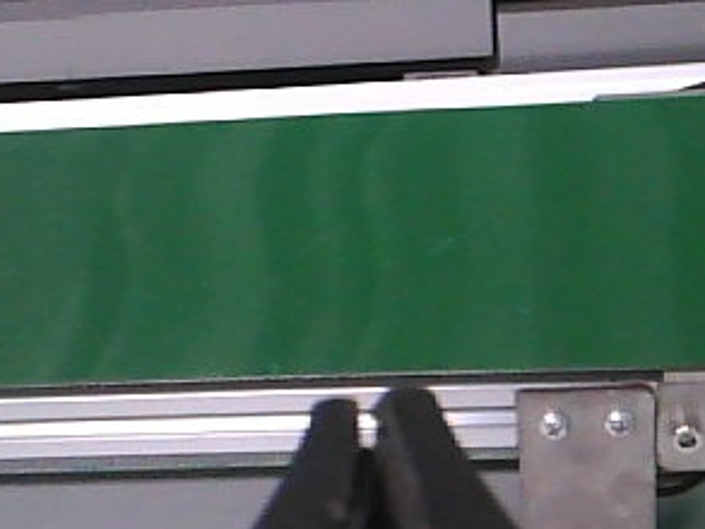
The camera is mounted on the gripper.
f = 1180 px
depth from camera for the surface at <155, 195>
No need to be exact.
Depth: 39 centimetres.
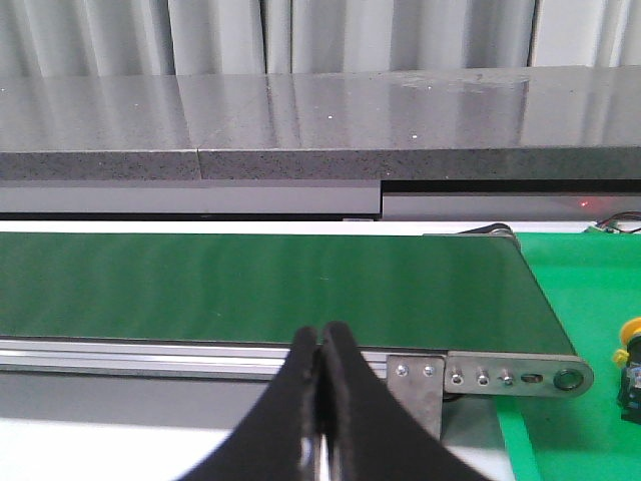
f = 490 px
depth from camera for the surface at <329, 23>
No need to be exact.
Depth: 111 centimetres.
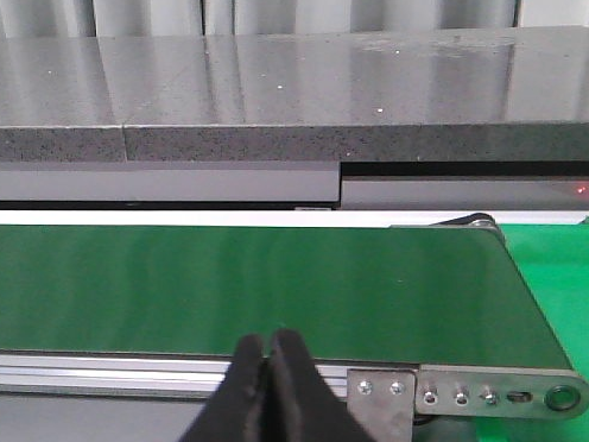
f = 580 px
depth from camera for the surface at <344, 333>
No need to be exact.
Depth: 32 centimetres.
